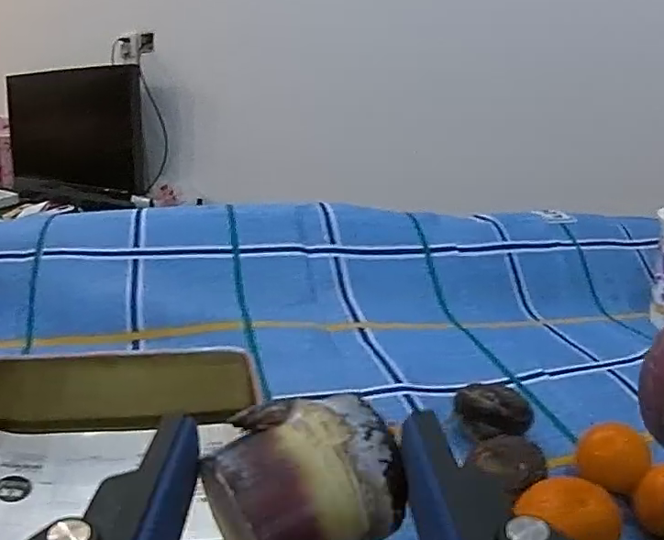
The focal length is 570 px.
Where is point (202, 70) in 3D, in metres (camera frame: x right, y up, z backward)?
(-0.403, 0.634, -1.660)

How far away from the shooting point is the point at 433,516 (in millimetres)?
87

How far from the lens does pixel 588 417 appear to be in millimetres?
297

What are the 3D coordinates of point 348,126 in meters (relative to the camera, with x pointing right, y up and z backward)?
(0.048, 0.393, -1.499)

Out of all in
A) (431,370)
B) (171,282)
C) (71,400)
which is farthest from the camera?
(171,282)

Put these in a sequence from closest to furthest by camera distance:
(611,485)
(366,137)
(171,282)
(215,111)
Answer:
(611,485)
(171,282)
(366,137)
(215,111)

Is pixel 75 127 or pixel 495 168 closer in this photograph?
pixel 495 168

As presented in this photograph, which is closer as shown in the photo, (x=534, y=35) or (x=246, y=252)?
(x=246, y=252)

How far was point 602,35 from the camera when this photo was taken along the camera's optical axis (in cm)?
113.3

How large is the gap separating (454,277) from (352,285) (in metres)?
0.086

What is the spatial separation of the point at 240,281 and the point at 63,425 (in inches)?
7.18

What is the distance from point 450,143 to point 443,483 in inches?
54.19

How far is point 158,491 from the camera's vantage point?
0.086 m

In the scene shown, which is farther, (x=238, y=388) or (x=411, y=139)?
(x=411, y=139)

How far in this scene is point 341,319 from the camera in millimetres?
394

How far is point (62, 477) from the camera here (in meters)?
0.228

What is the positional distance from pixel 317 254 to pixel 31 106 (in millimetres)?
1931

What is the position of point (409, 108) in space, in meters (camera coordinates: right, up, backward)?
(0.204, 0.419, -1.409)

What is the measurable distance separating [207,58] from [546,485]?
168.6 cm

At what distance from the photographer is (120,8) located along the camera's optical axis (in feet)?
5.691

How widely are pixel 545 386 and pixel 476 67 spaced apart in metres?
1.150

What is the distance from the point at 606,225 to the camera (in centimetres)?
51.2

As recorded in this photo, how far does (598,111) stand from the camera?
119.2 cm
